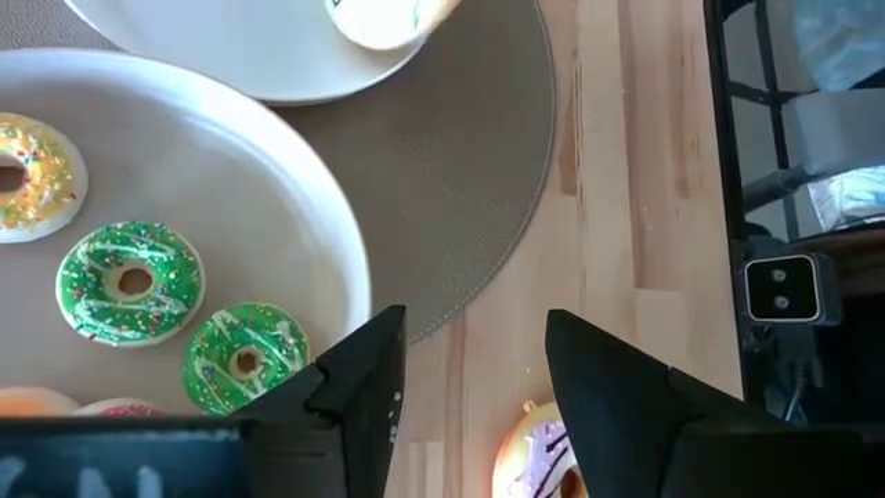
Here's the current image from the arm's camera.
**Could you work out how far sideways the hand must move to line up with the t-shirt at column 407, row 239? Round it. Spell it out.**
no t-shirt in this image

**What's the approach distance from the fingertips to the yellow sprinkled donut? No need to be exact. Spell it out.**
sixty-seven millimetres

